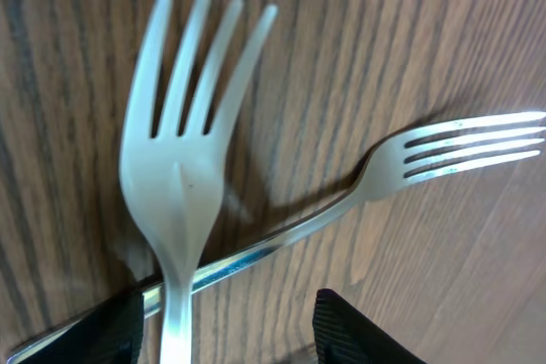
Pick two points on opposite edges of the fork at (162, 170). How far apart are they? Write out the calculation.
Real size: about 2.8 cm
Edge pixels: (119, 160), (222, 185)
Size in the image = sqrt((222 - 119)^2 + (185 - 160)^2) = 106 px
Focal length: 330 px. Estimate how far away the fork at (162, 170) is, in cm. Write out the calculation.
Depth = focal length * real size / size in the image = 330 * 2.8 / 106 = 8.7 cm
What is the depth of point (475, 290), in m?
0.236
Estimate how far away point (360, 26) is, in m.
0.089
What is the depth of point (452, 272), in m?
0.200
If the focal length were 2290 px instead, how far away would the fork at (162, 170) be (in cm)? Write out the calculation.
Depth = focal length * real size / size in the image = 2290 * 2.8 / 106 = 60.5 cm
